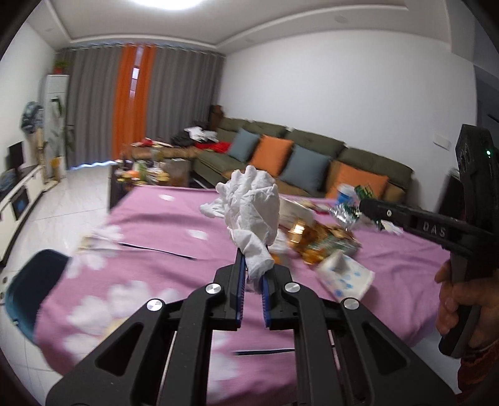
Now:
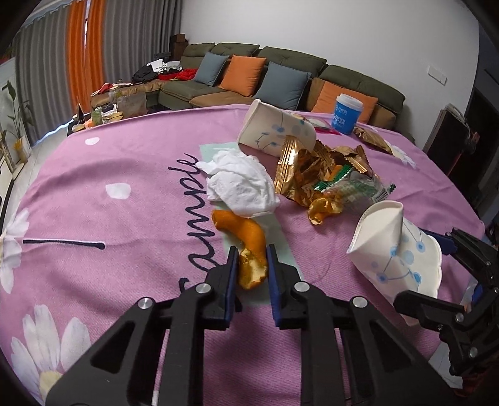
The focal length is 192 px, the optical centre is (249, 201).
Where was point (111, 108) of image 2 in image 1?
[152, 164]
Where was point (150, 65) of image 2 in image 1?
[188, 130]
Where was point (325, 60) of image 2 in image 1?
[343, 142]
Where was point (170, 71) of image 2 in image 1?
[206, 141]
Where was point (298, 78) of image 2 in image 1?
[319, 161]
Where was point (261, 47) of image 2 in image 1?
[289, 129]
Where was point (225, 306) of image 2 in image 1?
on the gripper
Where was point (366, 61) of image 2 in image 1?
[379, 140]
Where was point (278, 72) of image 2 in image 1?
[302, 155]
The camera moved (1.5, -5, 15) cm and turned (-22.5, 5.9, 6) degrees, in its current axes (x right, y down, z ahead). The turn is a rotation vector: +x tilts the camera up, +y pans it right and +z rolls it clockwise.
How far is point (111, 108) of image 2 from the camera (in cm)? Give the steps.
In image 1: (152, 164)
Lens distortion: too large to triangulate
Depth by eye ≈ 96.6 cm
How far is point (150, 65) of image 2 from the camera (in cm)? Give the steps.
In image 1: (188, 130)
Lens distortion: too large to triangulate
Depth by eye ≈ 190.6 cm
